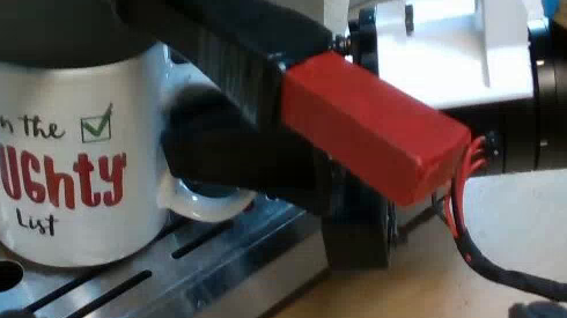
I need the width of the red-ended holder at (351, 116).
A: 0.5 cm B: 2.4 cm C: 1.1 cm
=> B
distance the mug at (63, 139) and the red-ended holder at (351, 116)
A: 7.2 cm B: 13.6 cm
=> B
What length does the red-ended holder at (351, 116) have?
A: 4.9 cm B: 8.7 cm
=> A
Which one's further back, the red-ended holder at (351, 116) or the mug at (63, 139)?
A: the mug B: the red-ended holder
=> A
